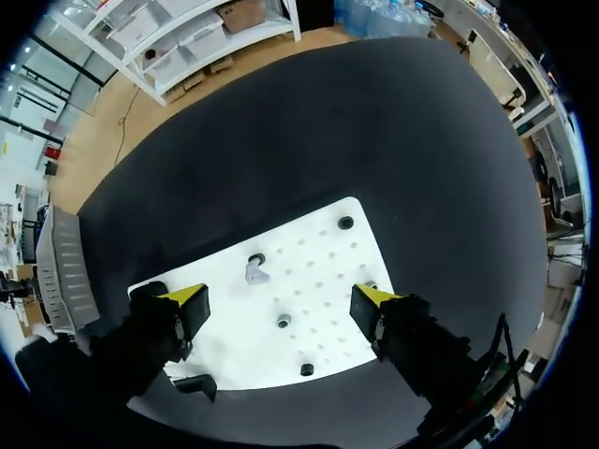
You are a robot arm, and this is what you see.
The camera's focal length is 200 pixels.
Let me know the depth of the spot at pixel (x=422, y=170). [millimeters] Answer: Around 163 mm.
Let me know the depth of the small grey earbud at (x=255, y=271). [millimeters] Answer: Around 168 mm.
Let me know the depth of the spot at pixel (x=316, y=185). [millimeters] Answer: Around 177 mm.
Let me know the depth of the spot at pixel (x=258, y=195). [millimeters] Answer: Around 184 mm.
